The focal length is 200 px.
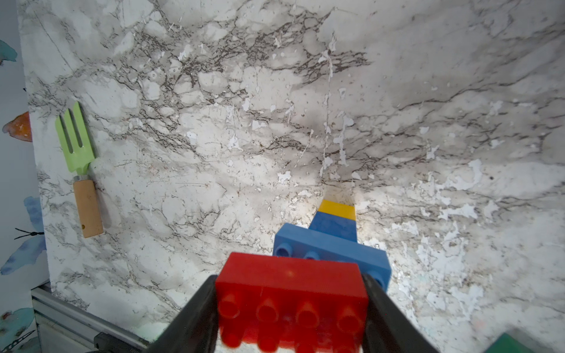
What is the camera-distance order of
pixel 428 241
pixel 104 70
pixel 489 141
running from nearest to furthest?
pixel 489 141, pixel 428 241, pixel 104 70

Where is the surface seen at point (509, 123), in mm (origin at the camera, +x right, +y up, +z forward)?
(174, 37, 152)

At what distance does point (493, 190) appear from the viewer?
0.523ft

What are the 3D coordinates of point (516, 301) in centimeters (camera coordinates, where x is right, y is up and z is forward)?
(19.3, -9.8, 16.3)

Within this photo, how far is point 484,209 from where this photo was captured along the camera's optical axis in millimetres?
163

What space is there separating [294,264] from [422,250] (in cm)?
16.2

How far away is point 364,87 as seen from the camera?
0.180 m

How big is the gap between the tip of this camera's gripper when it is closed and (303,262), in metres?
0.024

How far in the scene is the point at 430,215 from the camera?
175 millimetres

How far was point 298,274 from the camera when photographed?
2.99 inches

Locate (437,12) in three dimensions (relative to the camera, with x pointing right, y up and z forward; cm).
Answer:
(12.3, 12.1, 15.7)

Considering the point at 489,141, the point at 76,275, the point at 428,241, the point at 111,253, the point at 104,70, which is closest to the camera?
the point at 489,141

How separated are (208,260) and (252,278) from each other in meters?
0.216

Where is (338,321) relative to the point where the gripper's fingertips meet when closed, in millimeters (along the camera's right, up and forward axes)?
(18, 4, -28)

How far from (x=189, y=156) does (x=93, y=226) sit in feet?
0.643

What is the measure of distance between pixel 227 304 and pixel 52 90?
46.1cm

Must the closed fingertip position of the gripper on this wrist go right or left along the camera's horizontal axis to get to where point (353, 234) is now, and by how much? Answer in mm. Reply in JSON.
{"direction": "right", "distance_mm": 46}

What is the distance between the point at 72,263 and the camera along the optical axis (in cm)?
36.0

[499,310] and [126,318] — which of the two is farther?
[126,318]

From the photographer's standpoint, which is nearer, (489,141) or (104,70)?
(489,141)

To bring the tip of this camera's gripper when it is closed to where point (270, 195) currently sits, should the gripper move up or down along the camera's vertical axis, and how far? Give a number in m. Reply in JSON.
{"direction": "up", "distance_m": 0.029}

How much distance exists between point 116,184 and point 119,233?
7.4 cm

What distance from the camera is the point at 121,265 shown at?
318mm

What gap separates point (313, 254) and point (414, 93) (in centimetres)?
15.5

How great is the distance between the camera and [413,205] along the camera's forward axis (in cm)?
17.8

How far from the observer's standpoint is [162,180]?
0.267 meters

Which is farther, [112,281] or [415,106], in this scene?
[112,281]
